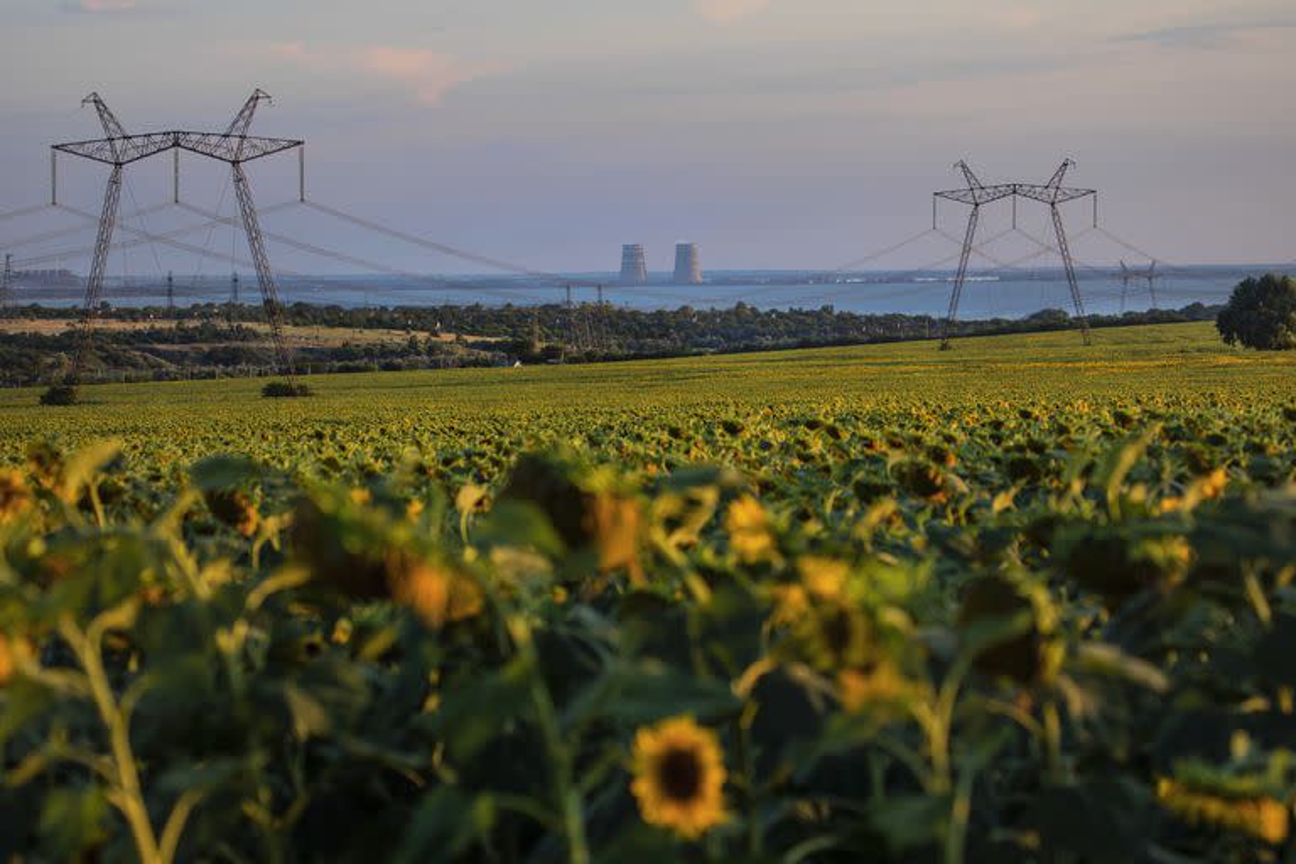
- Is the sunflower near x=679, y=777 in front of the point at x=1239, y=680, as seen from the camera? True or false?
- true
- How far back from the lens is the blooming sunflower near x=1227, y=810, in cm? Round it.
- 267 cm from the camera.
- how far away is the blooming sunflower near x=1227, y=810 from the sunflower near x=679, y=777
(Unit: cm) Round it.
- My estimate is 72 cm.
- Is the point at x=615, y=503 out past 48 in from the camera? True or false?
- true
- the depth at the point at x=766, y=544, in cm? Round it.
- Looks like 322 cm.
